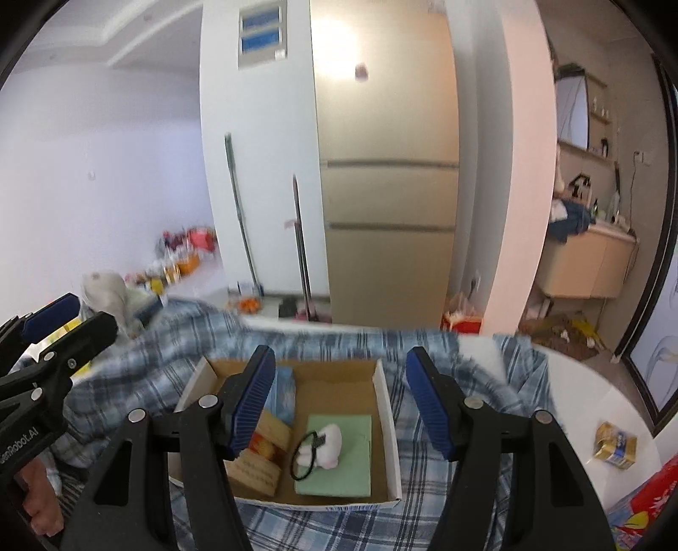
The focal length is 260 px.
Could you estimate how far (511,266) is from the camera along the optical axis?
1013mm

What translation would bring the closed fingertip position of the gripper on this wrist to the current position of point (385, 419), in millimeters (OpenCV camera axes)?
(51, 112, 124)

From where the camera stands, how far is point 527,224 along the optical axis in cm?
90.0

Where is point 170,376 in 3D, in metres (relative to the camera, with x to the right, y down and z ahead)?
(-0.243, 0.135, 0.305)

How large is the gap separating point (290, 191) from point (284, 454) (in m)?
1.473

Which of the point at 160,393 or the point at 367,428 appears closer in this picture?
the point at 367,428

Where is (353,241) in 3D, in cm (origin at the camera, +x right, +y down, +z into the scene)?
(6.0, -16.5, 102.2)

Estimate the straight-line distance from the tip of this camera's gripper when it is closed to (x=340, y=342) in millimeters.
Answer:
279

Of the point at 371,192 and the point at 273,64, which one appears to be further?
the point at 273,64

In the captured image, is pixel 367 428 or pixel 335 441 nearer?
pixel 335 441

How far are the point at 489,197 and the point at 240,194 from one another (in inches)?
57.51

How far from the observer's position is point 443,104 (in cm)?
70.4

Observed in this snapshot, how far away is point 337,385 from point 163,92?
11.468 feet

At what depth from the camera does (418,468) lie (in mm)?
216

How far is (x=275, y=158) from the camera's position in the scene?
1.396 metres

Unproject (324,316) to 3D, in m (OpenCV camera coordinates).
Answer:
(-0.081, 0.207, 1.599)

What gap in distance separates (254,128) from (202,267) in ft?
5.436

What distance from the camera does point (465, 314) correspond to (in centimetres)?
124.8

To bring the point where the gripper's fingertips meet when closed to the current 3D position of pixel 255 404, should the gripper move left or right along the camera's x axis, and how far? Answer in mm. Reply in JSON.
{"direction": "left", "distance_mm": 31}

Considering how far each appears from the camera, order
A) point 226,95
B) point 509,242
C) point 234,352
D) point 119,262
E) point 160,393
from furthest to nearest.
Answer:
point 119,262 → point 226,95 → point 509,242 → point 234,352 → point 160,393

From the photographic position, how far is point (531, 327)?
1387mm

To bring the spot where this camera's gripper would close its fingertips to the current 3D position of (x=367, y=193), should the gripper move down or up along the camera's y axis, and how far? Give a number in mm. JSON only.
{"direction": "up", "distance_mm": 367}

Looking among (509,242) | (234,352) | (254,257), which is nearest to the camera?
(234,352)

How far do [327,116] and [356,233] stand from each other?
18.38 inches

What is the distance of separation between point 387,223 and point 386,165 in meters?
0.221

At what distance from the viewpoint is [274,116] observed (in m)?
1.263

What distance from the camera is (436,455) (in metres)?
0.227
